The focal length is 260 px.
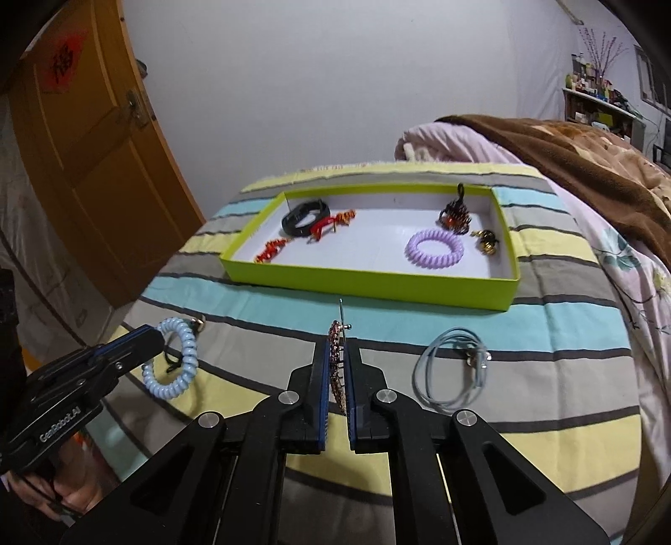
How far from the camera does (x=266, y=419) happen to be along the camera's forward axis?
0.07m

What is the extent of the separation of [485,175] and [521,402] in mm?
332

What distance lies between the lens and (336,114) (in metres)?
1.08

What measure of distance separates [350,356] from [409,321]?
0.319ft

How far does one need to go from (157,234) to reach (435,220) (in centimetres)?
119.7

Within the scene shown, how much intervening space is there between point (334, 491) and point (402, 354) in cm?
10.2

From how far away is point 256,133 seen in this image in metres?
1.08

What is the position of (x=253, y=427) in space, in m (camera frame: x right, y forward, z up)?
(-0.023, 0.064, -0.042)

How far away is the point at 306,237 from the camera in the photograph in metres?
0.30

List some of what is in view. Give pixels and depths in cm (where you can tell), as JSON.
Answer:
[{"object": "grey hair tie", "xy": [449, 373]}, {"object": "purple spiral tie", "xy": [434, 247]}, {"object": "green tray", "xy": [369, 285], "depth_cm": 19.7}, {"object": "brown blanket", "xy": [587, 168]}, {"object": "black band", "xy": [302, 220]}, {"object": "dark beaded dangling ornament", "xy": [336, 336]}]

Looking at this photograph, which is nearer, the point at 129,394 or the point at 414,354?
the point at 414,354

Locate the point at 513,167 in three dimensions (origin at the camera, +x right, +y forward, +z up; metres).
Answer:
(0.298, 0.320, 0.189)

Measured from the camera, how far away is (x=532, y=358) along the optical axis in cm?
13.3

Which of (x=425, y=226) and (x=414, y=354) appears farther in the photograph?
(x=425, y=226)

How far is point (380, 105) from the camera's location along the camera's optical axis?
3.522 ft

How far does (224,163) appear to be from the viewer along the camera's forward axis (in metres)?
1.15

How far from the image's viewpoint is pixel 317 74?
0.93 meters

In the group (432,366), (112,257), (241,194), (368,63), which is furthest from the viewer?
(112,257)
